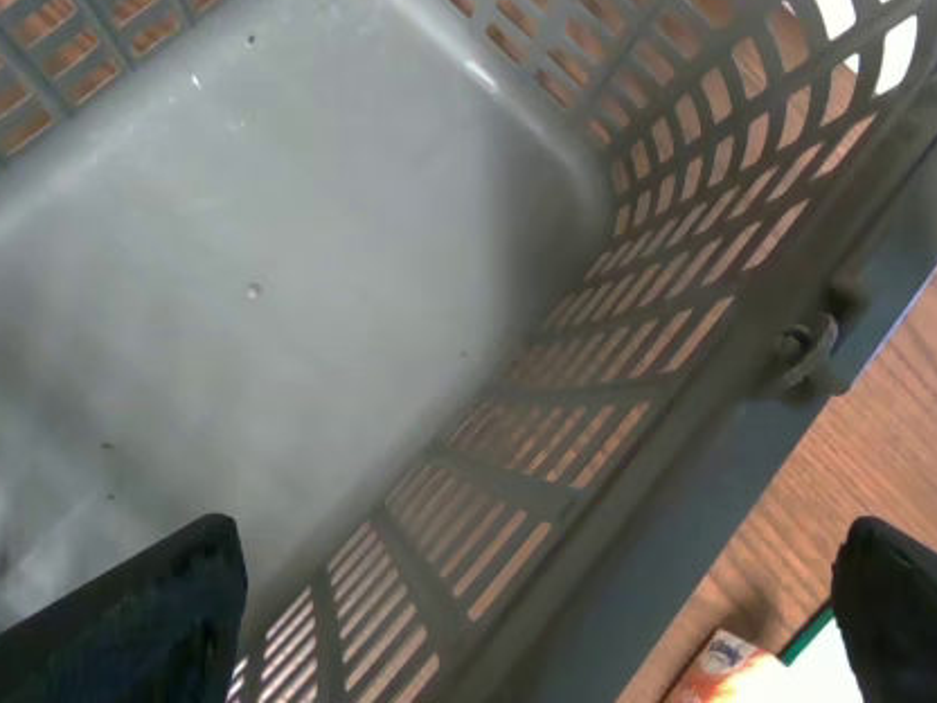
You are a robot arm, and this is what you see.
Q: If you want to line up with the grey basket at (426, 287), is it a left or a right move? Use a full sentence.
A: To bring the tool in line with the grey basket at (426, 287), nudge it left.
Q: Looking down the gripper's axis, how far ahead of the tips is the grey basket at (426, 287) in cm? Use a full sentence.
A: Projected onto the approach axis, the distance from the fingertips to the grey basket at (426, 287) comes to 27.5 centimeters.
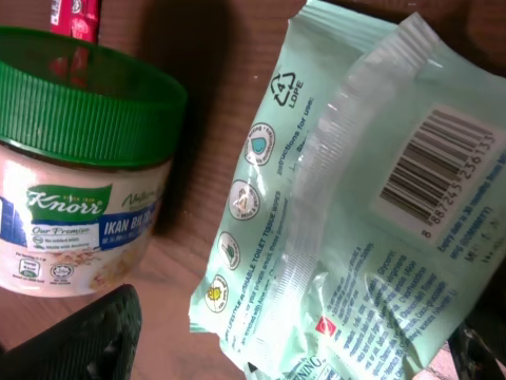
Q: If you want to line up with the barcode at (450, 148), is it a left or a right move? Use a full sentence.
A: To bring the tool in line with the barcode at (450, 148), nudge it right.
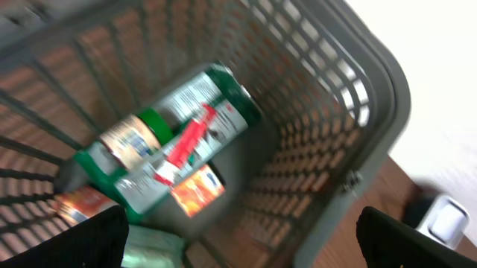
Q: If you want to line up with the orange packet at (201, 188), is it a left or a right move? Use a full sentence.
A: To bring the tool in line with the orange packet at (201, 188), nudge it left.
